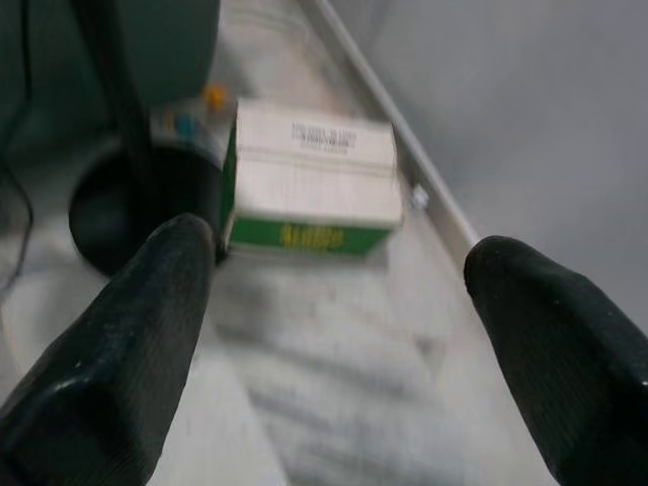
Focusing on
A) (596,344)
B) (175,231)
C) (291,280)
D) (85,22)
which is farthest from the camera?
(291,280)

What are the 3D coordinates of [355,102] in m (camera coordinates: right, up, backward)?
(0.070, 0.320, -0.938)

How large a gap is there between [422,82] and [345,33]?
24.7cm

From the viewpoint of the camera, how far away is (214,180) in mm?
795

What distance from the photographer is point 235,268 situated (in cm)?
77.3

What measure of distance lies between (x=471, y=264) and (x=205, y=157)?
0.774 m

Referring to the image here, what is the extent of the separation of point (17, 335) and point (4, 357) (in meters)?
0.035

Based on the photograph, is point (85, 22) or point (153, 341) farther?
point (85, 22)

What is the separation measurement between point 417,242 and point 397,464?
1.375 ft

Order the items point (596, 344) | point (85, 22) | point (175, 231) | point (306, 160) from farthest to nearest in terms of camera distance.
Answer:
point (306, 160) > point (85, 22) > point (175, 231) > point (596, 344)

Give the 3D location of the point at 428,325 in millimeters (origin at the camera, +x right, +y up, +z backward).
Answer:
(204, -165, -810)

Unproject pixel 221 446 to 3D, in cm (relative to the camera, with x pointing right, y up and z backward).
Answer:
(-16.8, -32.8, -65.7)

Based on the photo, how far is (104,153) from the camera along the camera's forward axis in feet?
2.592

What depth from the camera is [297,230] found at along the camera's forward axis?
681 millimetres

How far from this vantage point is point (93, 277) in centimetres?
71.3

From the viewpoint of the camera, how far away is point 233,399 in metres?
0.687

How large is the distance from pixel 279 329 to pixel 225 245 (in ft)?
0.603

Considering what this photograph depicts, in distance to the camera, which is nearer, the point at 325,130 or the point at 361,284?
the point at 325,130

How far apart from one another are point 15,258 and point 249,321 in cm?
40.9

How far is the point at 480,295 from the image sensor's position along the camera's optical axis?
0.096 meters

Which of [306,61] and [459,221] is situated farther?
[306,61]

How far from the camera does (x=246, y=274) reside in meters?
0.773

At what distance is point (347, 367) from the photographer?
750 millimetres
